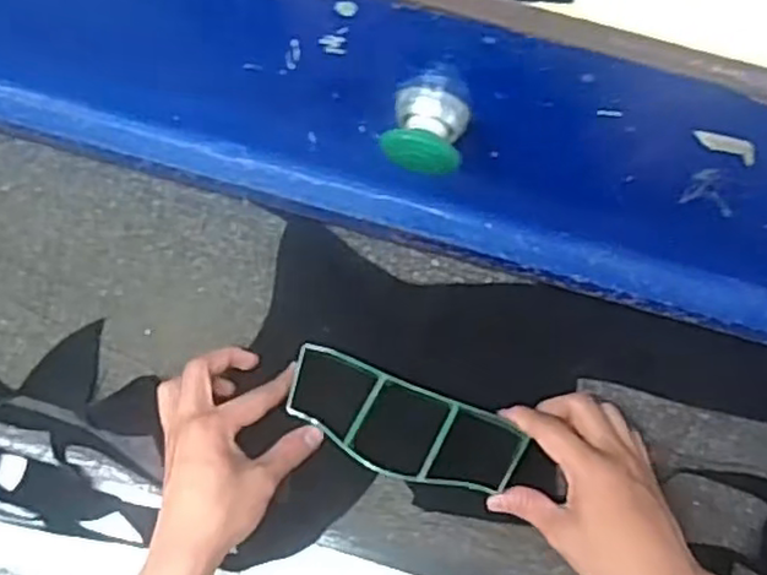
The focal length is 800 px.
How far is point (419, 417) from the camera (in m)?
0.542
